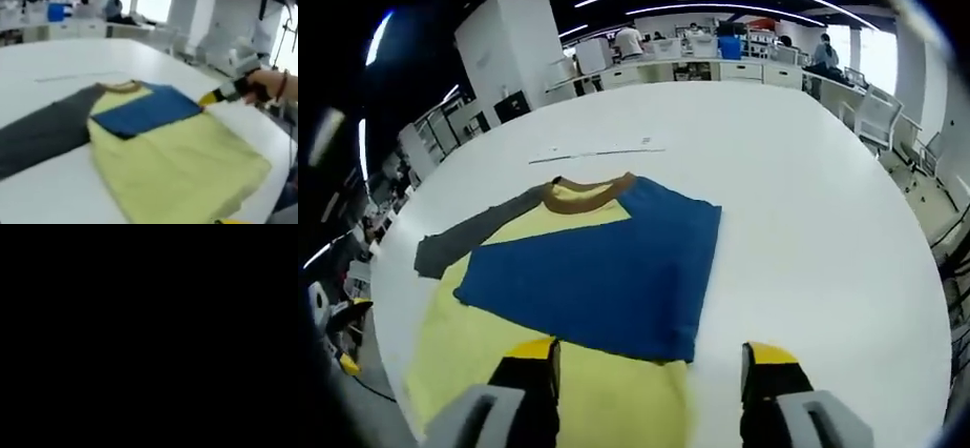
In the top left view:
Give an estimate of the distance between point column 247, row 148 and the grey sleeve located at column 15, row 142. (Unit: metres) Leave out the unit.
0.487
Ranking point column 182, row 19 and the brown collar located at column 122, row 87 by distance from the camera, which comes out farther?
point column 182, row 19
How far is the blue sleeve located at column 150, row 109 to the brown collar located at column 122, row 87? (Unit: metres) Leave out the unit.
0.118
